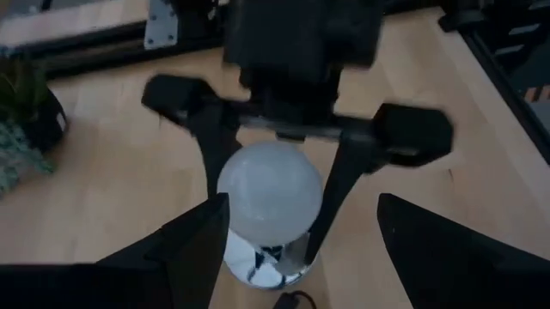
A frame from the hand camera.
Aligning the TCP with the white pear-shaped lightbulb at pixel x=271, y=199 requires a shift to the left.
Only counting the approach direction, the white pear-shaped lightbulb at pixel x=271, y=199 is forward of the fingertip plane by 0.025m.
